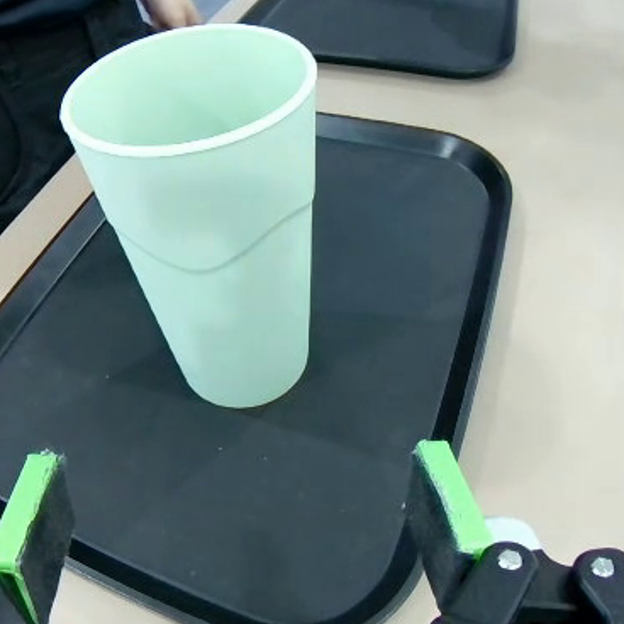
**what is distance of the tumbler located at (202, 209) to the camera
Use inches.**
7.4 in

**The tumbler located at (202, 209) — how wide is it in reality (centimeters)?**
7.4 cm

